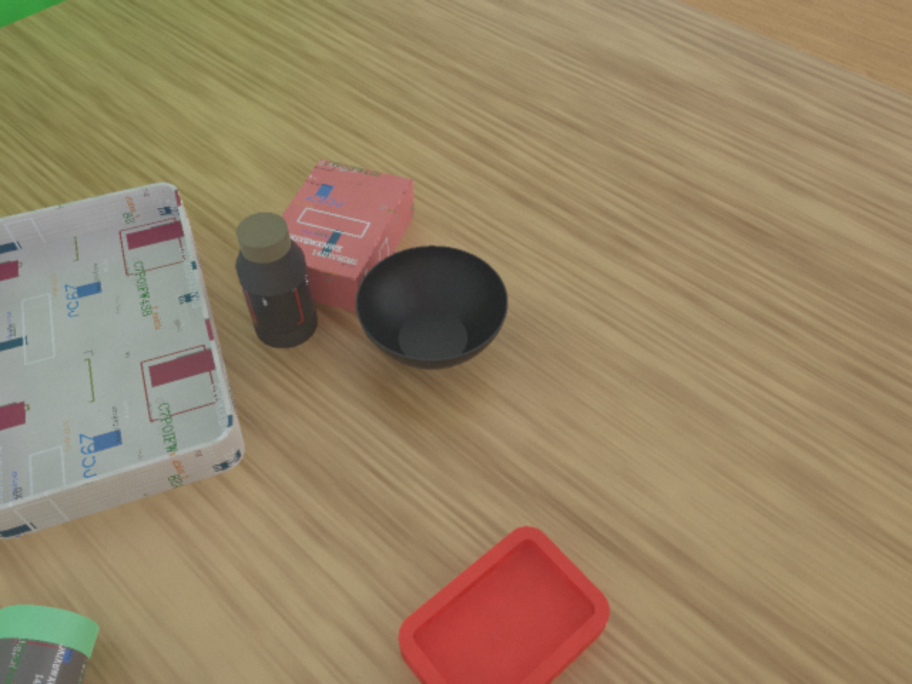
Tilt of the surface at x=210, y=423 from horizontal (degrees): 0
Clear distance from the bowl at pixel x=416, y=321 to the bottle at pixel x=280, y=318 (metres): 0.032
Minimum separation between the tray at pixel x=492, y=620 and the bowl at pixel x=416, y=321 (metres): 0.104
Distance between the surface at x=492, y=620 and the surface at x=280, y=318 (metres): 0.224
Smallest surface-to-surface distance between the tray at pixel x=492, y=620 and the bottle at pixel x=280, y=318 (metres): 0.192
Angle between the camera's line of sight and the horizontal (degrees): 52
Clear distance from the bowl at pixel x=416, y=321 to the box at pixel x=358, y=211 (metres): 0.009
